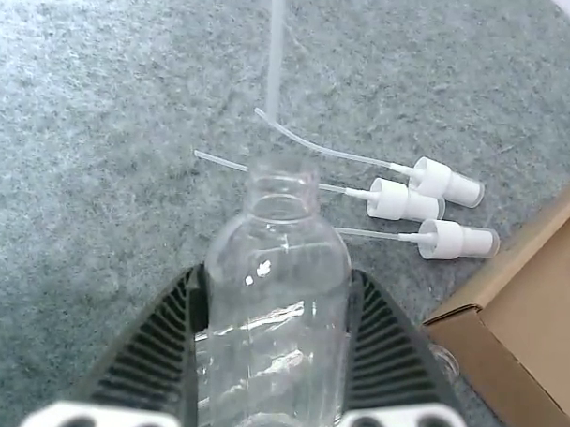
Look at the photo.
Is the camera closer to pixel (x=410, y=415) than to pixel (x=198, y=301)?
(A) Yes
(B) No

A

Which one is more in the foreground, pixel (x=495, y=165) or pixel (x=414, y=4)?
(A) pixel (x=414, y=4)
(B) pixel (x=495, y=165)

B

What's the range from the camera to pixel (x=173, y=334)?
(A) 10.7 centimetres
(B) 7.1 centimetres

A

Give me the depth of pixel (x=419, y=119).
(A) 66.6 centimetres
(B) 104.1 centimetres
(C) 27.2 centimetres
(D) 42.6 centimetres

C

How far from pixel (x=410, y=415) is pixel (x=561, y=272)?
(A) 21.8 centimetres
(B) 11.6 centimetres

A

